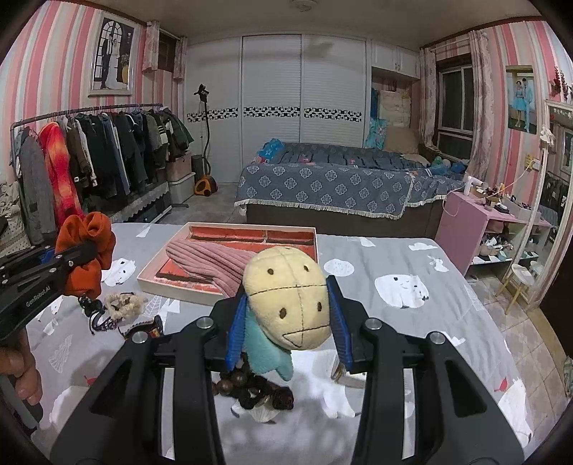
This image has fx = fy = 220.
For this image, determine the depth of the cream plush toy near (288, 300).
Answer: 0.10 metres
Is the spot at pixel (154, 193) farther from the camera than the spot at pixel (269, 158), or is it the other way around?
Answer: the spot at pixel (269, 158)
What's the 3D distance the spot at pixel (145, 115) to the cream plush toy near (288, 300)?
Answer: 2.42 metres
